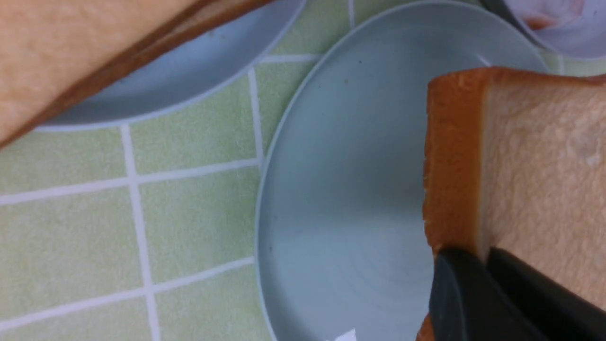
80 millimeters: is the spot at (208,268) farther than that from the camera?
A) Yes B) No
A
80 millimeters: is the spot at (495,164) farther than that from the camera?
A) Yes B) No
A
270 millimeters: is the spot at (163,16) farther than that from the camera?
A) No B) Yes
A
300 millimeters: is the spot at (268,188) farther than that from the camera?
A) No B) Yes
A
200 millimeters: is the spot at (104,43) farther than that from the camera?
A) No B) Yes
A
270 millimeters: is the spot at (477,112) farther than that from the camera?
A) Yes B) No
B
